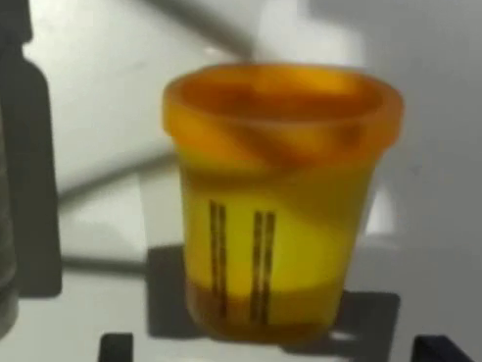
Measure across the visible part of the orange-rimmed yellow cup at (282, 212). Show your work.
Real size ≈ 6.6 cm
Endpoints: (282, 63), (282, 344)
Apparent size = 344 − 63 = 281 px
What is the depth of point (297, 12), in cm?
17.1
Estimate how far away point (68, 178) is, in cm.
19.3
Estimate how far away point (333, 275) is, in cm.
15.7
